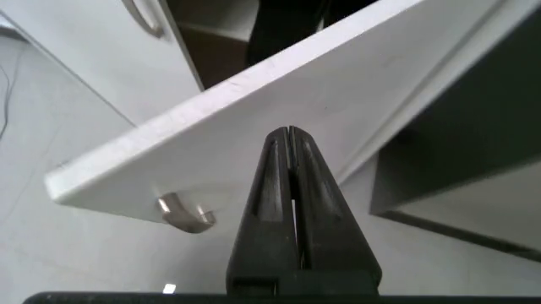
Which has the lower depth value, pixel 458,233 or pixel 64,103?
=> pixel 458,233
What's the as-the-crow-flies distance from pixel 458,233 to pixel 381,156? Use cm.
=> 32.4 centimeters
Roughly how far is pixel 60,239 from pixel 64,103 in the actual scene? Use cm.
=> 53.6 centimeters
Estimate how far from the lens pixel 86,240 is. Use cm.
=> 95.2 centimeters
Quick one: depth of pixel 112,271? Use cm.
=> 92.1 centimeters
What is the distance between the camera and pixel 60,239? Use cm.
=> 95.4 centimeters
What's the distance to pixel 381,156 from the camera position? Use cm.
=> 93.3 centimeters
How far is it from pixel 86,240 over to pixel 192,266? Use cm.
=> 38.3 centimeters
